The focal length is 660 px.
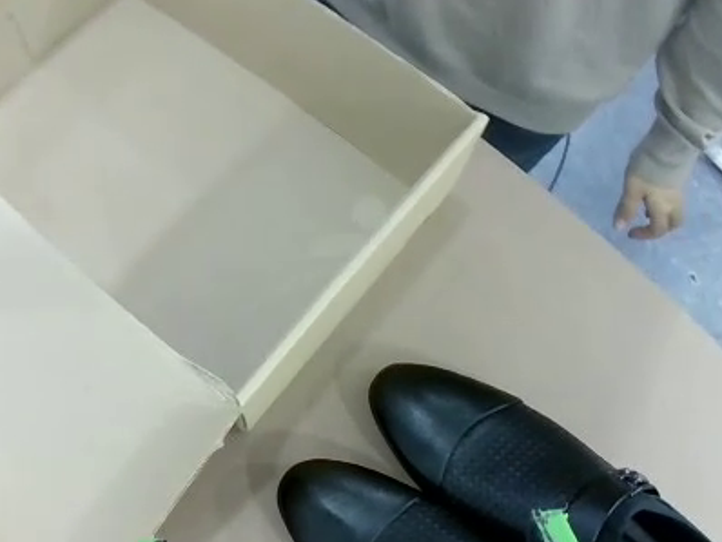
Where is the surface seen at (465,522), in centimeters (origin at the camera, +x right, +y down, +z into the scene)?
(6.1, 14.4, 35.6)

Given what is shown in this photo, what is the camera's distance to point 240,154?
46.7cm

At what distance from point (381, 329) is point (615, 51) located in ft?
1.072

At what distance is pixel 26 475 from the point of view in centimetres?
33.0

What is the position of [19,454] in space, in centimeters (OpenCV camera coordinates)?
(-19.4, 10.0, 32.7)

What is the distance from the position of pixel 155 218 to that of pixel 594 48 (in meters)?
0.387

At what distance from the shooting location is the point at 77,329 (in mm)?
306

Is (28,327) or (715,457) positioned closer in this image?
(28,327)

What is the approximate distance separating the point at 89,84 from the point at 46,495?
0.311 m

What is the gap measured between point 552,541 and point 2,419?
319mm

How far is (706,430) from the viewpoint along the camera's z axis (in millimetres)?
444

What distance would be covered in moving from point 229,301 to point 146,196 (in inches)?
3.92

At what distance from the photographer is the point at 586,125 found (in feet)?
5.252

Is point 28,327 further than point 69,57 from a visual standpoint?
No

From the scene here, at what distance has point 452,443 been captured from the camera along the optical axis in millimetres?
374

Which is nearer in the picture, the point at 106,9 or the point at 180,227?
the point at 180,227

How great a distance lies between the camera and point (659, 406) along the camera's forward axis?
0.445m

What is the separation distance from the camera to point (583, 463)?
14.31 inches

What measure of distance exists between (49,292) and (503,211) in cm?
31.8

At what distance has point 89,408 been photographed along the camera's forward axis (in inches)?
11.97

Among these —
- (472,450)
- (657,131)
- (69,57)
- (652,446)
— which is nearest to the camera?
(472,450)

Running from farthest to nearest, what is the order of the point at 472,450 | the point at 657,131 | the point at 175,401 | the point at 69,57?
the point at 657,131 > the point at 69,57 > the point at 472,450 > the point at 175,401

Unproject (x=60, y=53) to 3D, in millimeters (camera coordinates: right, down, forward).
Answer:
(-242, -182, 480)
